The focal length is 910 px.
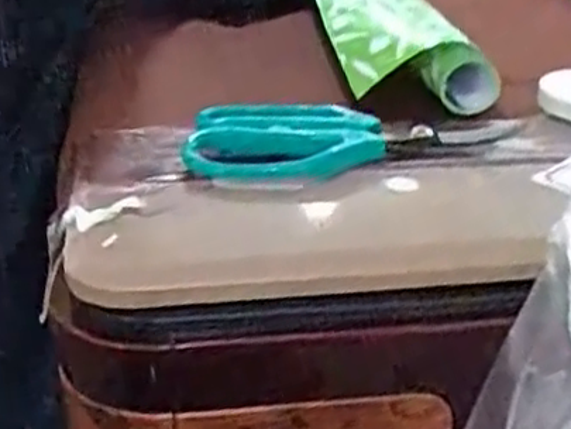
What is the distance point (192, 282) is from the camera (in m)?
0.309

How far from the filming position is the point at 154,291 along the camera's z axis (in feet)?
1.005

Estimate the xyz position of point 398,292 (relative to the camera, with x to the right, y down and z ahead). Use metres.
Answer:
(0.039, 0.027, 0.322)

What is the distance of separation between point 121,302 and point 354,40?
0.219m

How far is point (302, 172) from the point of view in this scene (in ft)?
1.225

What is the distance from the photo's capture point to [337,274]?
1.039 feet

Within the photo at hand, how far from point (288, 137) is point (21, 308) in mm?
613

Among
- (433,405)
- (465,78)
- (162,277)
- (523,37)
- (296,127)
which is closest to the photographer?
(162,277)

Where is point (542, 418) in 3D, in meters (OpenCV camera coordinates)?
(0.081, 0.064, 0.294)

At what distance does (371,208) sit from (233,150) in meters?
0.062

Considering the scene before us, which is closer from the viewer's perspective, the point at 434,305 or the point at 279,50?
the point at 434,305

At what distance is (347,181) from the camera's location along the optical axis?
0.380 metres

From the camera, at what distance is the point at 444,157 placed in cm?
39.1

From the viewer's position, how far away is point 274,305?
12.52 inches

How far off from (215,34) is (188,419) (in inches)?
13.45

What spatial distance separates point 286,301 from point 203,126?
109 mm

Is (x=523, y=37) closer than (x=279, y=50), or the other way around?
(x=279, y=50)

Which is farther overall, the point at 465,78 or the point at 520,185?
the point at 465,78

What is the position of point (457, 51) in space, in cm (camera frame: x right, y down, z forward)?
(8.2, -7.8, 43.7)

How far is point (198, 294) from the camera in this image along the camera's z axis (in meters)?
0.310

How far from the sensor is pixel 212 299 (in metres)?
0.312

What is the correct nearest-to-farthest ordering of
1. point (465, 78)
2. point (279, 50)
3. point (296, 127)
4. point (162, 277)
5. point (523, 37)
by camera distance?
point (162, 277) → point (296, 127) → point (465, 78) → point (279, 50) → point (523, 37)

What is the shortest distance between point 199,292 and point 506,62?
49.3cm
